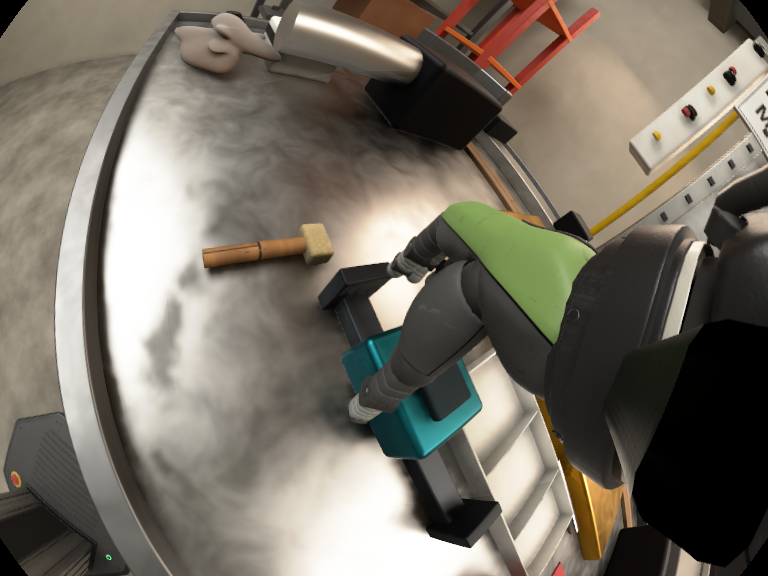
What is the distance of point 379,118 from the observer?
0.506 m

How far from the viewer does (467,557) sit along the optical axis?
185 mm

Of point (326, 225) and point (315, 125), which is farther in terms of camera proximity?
point (315, 125)

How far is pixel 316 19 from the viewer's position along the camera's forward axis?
0.257m

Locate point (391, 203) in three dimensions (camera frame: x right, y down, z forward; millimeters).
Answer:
(11, -119, 376)

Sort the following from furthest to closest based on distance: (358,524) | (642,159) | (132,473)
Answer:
(642,159) → (358,524) → (132,473)

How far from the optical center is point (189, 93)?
26.3 cm

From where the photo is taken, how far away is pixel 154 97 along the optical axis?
0.225 m

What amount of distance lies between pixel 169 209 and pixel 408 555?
0.387m

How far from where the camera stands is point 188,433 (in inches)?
5.43

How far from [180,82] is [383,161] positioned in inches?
14.71

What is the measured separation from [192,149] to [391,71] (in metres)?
0.370

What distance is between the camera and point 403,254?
18.1cm

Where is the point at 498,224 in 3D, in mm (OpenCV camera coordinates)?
(40, -22, 88)

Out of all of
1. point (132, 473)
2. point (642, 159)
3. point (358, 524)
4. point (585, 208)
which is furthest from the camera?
point (585, 208)

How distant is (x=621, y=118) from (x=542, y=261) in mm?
2160

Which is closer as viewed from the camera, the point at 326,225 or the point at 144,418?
the point at 144,418

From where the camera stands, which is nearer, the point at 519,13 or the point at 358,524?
the point at 358,524

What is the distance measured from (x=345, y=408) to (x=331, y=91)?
0.571 meters

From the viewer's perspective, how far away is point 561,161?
1.526m

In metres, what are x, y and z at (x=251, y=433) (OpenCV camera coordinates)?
(-0.095, 0.105, 0.164)

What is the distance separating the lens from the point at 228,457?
0.146 m

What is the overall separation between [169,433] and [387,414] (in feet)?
0.509
